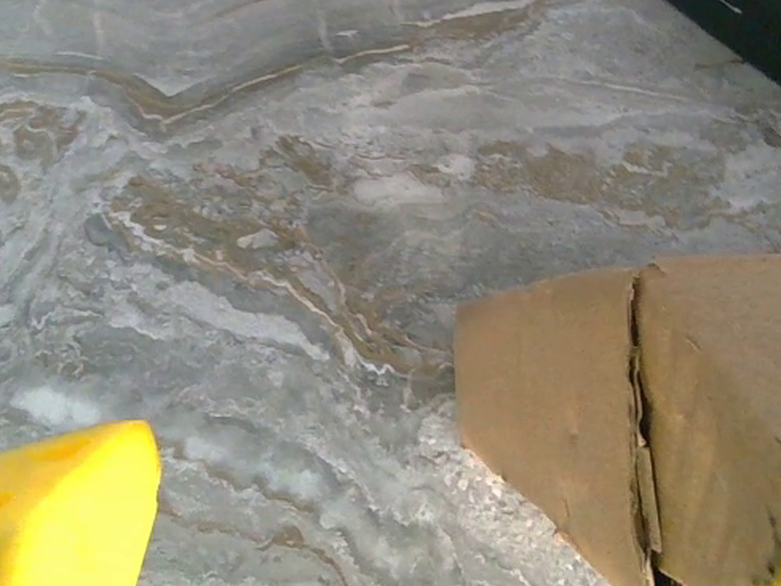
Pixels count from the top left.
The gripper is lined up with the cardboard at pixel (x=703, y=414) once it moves 0.038 metres to the right and 0.012 metres up.
